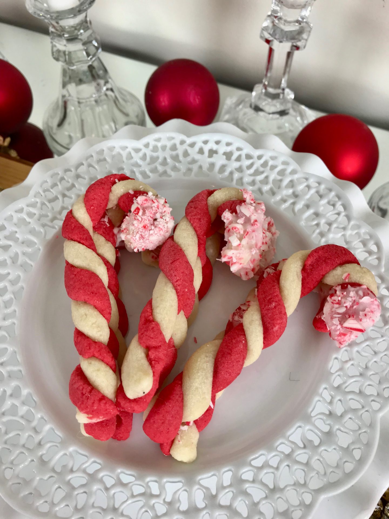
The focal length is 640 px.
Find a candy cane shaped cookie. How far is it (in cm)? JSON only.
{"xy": [106, 290], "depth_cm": 35.3}
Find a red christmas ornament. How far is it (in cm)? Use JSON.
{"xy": [342, 147], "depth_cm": 41.6}
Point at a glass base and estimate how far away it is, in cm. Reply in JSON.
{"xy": [90, 117], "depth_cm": 47.3}
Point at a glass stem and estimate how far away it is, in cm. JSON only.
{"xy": [277, 71], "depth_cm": 44.5}
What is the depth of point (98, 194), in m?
0.37
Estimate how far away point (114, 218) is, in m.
0.39
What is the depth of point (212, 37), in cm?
48.6
